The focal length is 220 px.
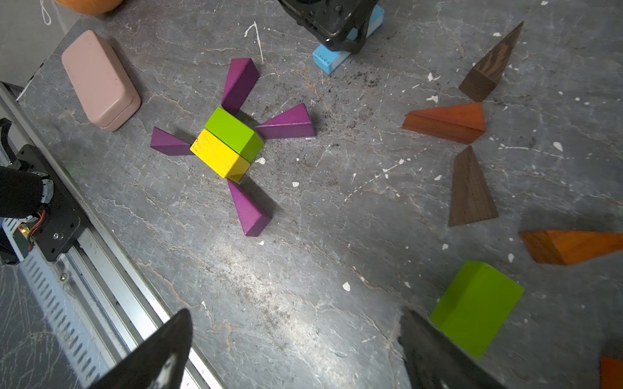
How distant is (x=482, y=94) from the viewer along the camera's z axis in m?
0.208

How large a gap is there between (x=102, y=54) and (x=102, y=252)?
0.268 m

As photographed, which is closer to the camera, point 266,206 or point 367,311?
point 367,311

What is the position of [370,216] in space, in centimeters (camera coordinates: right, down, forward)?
(7.1, 2.0, 22.1)

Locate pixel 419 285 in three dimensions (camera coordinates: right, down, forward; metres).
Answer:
(0.109, 0.078, 0.200)

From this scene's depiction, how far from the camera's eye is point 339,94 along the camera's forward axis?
0.254 m

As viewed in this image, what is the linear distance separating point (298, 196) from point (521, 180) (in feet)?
0.686

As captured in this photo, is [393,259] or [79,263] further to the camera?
[79,263]

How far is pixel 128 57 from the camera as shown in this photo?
0.351 metres

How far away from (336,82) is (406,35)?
9.2 cm

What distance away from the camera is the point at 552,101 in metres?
0.205

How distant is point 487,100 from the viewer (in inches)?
8.56

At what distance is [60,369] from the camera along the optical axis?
0.263 metres

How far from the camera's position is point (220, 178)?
0.269 metres

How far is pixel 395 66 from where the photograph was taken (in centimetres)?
24.6

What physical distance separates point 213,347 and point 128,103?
319 mm

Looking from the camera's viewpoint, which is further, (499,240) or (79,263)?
(79,263)
